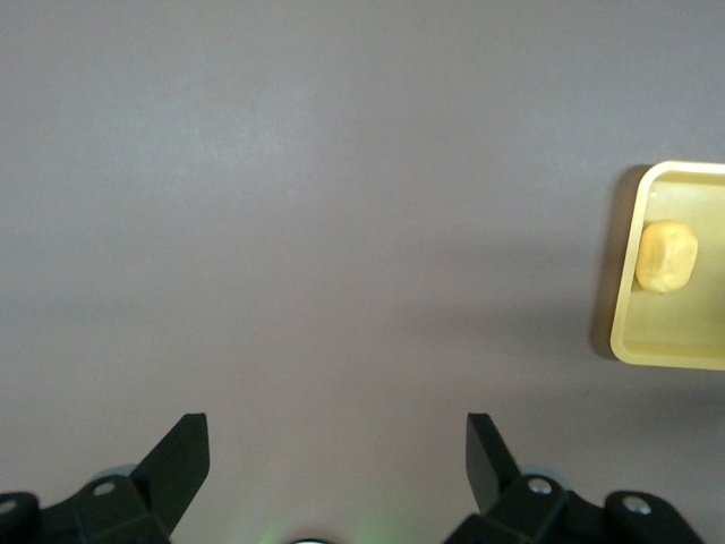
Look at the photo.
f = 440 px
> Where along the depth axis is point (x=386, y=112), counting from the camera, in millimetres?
Close to 554 millimetres.
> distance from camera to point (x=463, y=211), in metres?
It's roughly 0.572 metres from the lens.
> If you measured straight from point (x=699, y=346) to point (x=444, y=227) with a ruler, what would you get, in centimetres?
Somewhere around 39.1 centimetres.
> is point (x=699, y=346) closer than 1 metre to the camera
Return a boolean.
True
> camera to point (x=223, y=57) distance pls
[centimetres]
Somewhere near 54.9 centimetres.
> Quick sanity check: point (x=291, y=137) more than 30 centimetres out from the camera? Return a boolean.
True
